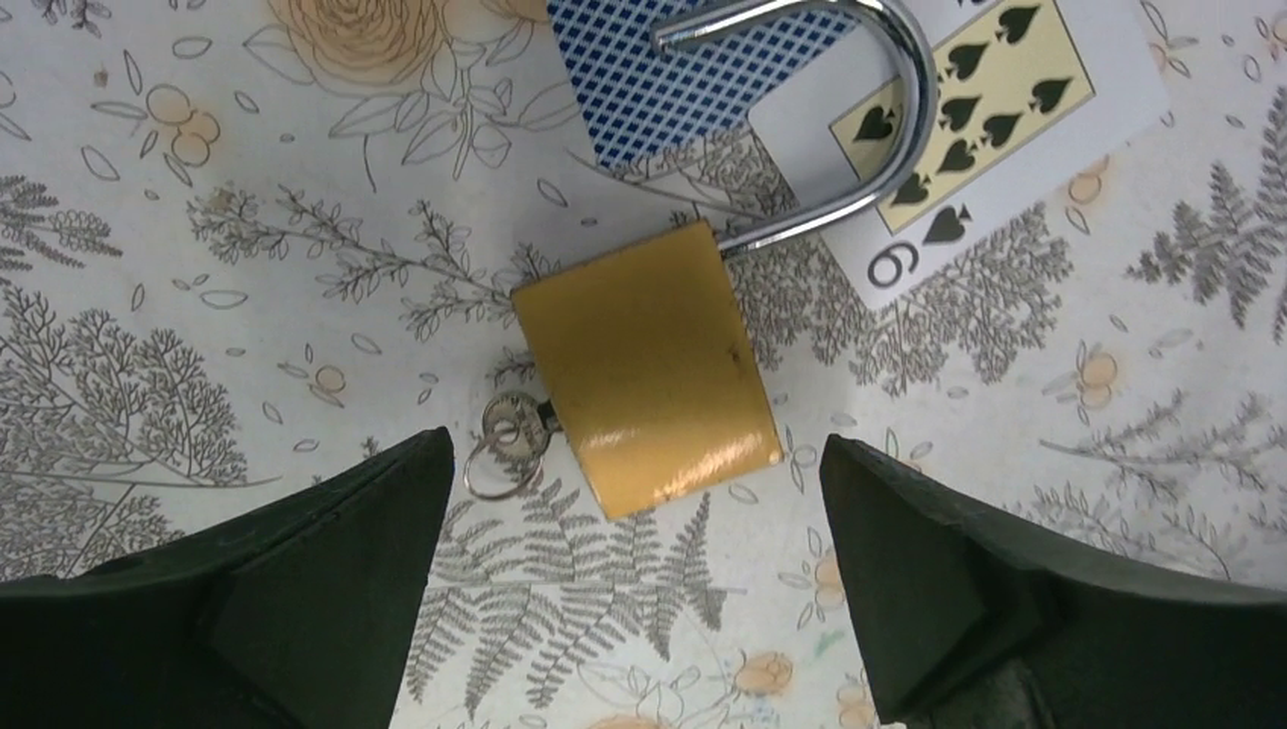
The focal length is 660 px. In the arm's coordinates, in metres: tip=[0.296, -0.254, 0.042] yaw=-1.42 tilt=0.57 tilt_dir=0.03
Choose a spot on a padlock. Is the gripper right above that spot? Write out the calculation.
Padlock: at (632, 325)
Where the gripper would land: (633, 430)
Gap right in the image ≈ 0.000 m
Gap up in the image ≈ 0.026 m
Image right, in the arm's axes = (cos(yaw), sin(yaw)) = (cos(-1.42), sin(-1.42)) = (0.150, -0.989)
Image up, in the arm's axes = (-sin(yaw), cos(yaw)) = (0.989, 0.150)
Move = gap right × image right + gap up × image up = 0.000 × (0.150, -0.989) + 0.026 × (0.989, 0.150) = (0.026, 0.004) m
Goal = tip + move = (0.296, -0.254) + (0.026, 0.004) = (0.322, -0.250) m
Distance to move = √(0.026² + 0.004²) = 0.026 m
Lined up (within 0.02 m)? 0.026 ≥ 0.02, so no
